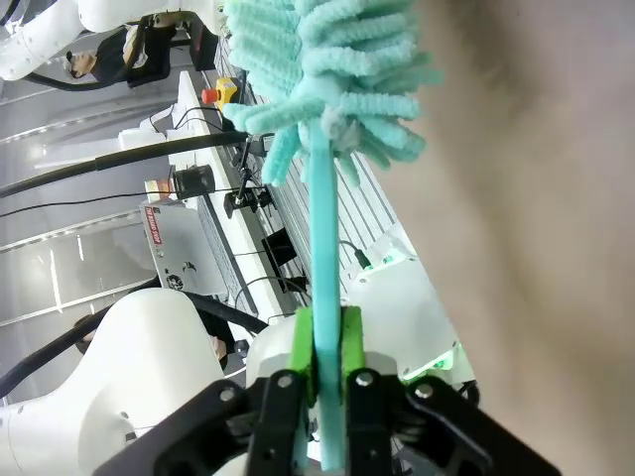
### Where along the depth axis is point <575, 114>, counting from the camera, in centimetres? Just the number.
14.1

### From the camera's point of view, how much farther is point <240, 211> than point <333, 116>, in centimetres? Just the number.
72.0

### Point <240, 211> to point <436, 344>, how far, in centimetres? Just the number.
56.7

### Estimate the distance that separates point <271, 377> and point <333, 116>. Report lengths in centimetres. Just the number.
8.2

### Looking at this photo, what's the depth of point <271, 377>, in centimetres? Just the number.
10.1

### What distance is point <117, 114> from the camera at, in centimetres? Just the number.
316.5

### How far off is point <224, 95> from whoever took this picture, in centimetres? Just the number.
84.8

